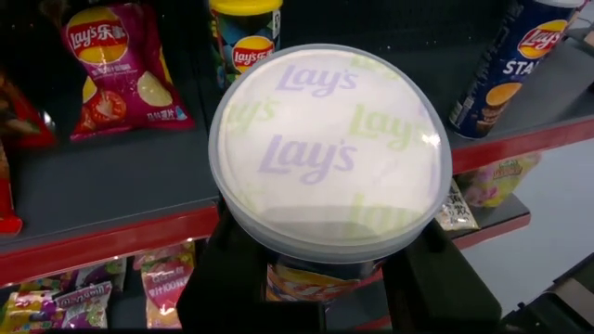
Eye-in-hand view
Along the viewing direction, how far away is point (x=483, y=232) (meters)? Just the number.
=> 0.871
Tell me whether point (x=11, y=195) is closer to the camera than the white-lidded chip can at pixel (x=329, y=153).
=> nope
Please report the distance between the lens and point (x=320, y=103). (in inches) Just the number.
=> 3.1
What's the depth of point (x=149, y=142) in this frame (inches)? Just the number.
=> 16.9
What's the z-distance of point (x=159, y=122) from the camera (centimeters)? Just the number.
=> 44.0
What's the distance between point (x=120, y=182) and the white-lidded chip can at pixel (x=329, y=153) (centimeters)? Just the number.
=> 38.4
